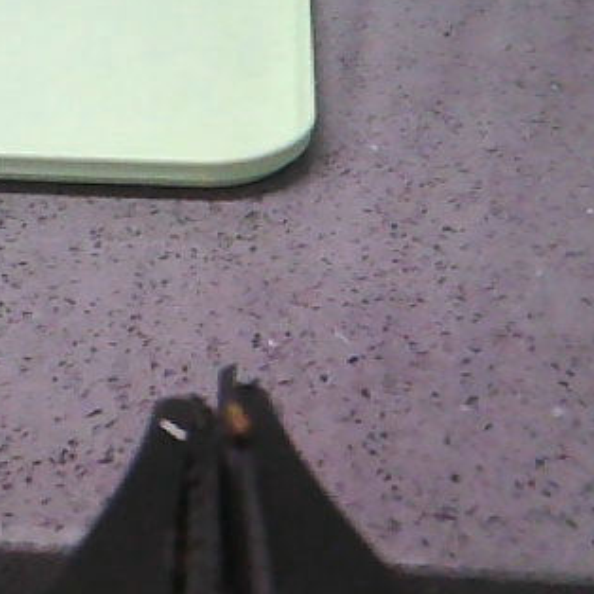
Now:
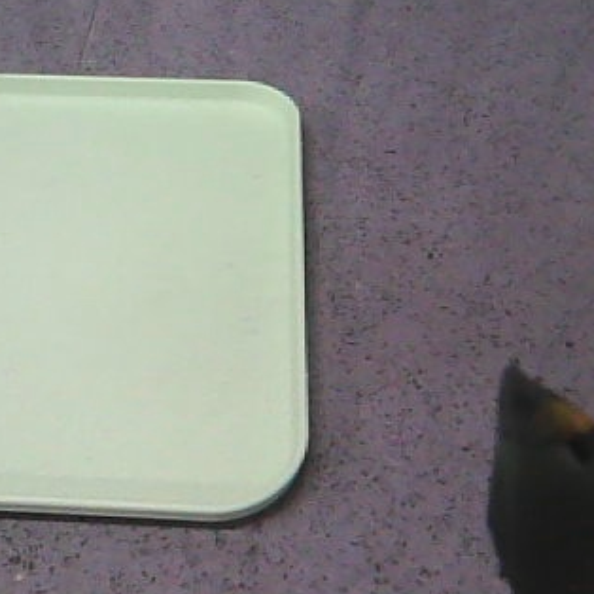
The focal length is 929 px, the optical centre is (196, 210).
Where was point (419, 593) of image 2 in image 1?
[441, 243]
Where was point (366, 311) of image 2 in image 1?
[378, 66]
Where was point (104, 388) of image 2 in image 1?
[92, 108]
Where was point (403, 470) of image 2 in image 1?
[422, 163]
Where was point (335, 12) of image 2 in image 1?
out of view
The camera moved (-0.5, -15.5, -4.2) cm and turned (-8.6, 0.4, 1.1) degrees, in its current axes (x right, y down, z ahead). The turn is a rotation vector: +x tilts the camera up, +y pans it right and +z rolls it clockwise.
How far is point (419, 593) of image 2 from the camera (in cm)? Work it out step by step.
Same point in image 1: (441, 243)
Lens distortion: small
Corrected for the turn = (441, 243) rotated by (8.6, -0.4, -1.1) degrees = (435, 98)
Disparity in y = 98 - 593 = -495 px
Pixels from centre = 98 - 210 = -112 px
Depth = (focal length * move down - pixels from centre * move ahead) / disparity = (929 * (-15.5) - (-112) * (-4.2)) / (-495) = (-14399.5 - 470.4) / (-495) = -14869.9 / (-495) = 30.0 cm
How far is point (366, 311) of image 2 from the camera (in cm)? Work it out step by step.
Same point in image 1: (378, 66)
Lens distortion: small
Corrected for the turn = (378, 66) rotated by (8.6, -0.4, -1.1) degrees = (373, -85)
Disparity in y = -85 - 311 = -396 px
Pixels from centre = -85 - 210 = -295 px
Depth = (focal length * move down - pixels from centre * move ahead) / disparity = (929 * (-15.5) - (-295) * (-4.2)) / (-396) = (-14399.5 - 1239) / (-396) = -15638.5 / (-396) = 39.5 cm
